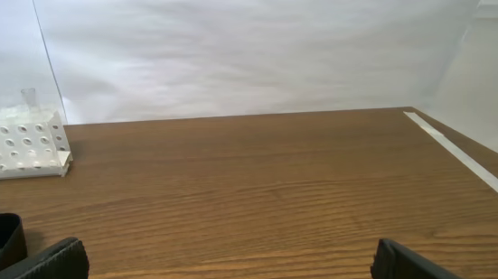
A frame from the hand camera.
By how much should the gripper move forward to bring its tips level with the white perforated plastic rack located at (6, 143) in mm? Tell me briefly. Around 262 mm to go.
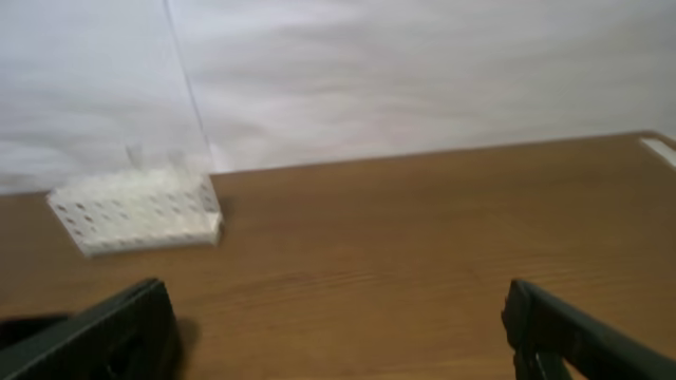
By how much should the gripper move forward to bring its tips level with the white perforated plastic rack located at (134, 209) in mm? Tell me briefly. Around 253 mm to go.
